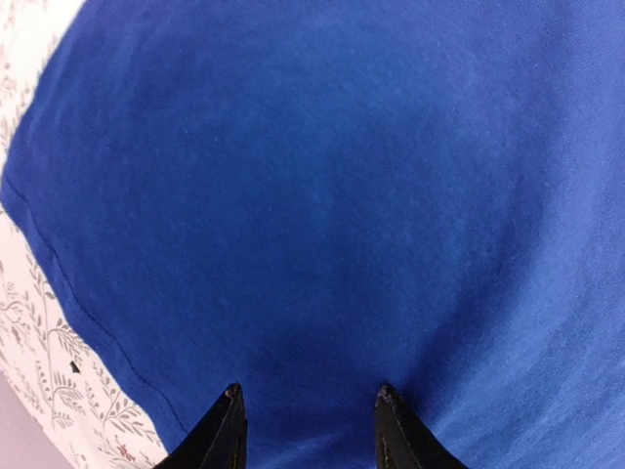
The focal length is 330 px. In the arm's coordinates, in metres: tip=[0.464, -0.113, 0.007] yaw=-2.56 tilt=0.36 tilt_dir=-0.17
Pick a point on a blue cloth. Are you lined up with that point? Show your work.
Blue cloth: pixel (309, 202)
Where the gripper would land: (314, 394)
Error right in the image ≈ -0.002 m
Error up in the image ≈ 0.061 m
Image right, in the arm's axes = (cos(yaw), sin(yaw)) = (cos(-2.56), sin(-2.56)) = (-0.836, -0.549)
Image up, in the arm's axes = (-sin(yaw), cos(yaw)) = (0.549, -0.836)
Move = error right × image right + error up × image up = -0.002 × (-0.836, -0.549) + 0.061 × (0.549, -0.836) = (0.035, -0.050) m
New position = tip + move = (0.464, -0.113) + (0.035, -0.050) = (0.499, -0.163) m
Length of the move = √(0.035² + (-0.050)²) = 0.061 m
Lined up (within 0.02 m)? 0.061 ≥ 0.02, so no
